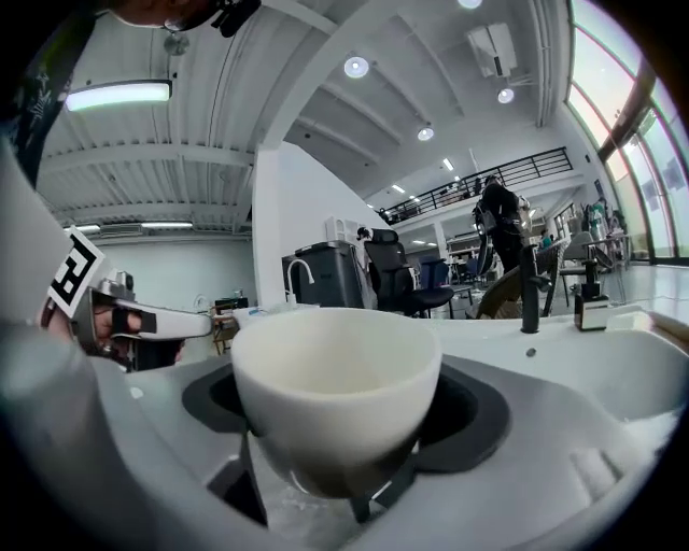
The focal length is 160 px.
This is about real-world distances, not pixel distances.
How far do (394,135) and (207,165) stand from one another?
6.203 metres

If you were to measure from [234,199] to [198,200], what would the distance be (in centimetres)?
76.1

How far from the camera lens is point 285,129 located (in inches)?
54.26

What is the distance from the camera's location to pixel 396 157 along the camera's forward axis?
5.608m

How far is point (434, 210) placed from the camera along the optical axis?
5.059 metres

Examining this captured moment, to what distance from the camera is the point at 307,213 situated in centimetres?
282.6

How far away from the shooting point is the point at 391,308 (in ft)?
4.170

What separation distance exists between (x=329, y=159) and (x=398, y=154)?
9.135ft

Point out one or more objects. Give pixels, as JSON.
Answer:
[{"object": "cup", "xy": [336, 377]}]

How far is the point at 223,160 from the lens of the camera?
1.636m

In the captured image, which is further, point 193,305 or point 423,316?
point 193,305

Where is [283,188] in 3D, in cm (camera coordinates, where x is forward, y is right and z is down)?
(253.7, -95.9, -141.7)

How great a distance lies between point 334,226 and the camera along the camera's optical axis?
2.964 metres

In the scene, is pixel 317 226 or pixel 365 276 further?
pixel 317 226

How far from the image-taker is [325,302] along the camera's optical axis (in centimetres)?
148.7

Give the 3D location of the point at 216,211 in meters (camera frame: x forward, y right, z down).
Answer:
(2.943, -2.677, -1.310)

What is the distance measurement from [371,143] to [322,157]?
2.094 meters

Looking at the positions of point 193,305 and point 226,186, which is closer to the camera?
point 226,186
